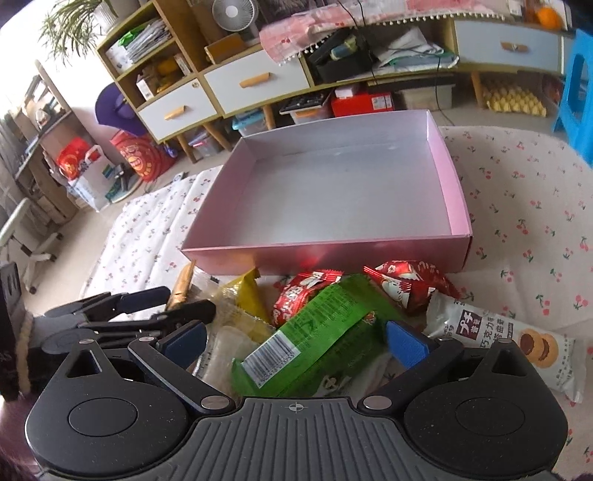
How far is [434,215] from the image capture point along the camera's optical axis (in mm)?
234

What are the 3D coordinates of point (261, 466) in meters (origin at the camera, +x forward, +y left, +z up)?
(0.038, 0.006, -0.037)

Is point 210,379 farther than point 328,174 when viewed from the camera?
No

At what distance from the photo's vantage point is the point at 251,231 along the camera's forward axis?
0.984ft

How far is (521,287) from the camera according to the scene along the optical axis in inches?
6.51

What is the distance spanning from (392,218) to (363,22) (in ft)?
2.637

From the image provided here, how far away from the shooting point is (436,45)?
655mm

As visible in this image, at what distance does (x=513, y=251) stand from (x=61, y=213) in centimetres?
269.4

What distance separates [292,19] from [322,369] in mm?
1052

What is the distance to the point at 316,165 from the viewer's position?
0.331 metres

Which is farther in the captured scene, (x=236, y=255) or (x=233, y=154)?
(x=233, y=154)

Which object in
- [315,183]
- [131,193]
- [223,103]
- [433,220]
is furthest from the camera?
[131,193]

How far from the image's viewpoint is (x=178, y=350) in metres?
0.096

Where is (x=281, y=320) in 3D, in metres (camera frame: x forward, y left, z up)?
(0.196, 0.012, -0.047)

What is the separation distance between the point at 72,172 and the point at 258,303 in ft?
5.769

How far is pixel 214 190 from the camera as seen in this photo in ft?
0.986

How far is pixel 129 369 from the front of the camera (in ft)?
0.236

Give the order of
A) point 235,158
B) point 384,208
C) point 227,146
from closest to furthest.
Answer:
point 384,208 → point 235,158 → point 227,146

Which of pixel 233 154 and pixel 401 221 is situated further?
pixel 233 154

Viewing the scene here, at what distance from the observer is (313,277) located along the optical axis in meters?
0.204

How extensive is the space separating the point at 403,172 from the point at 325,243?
150mm

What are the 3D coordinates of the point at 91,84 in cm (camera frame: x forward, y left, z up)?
(104.0, 120.1, 99.6)

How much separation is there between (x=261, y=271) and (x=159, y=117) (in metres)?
1.130
